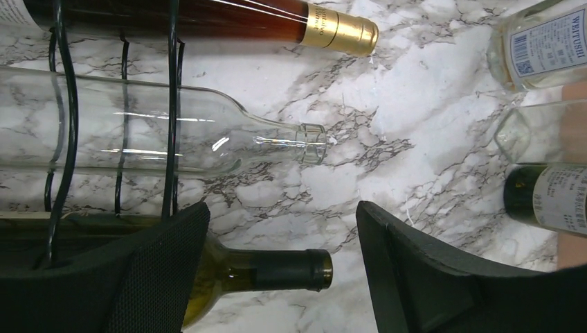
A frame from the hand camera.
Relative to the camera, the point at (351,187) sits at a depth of 11.4 inches.
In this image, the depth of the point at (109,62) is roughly 8.6 inches.
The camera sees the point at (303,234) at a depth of 10.9 inches.
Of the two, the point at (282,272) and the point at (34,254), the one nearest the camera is the point at (34,254).
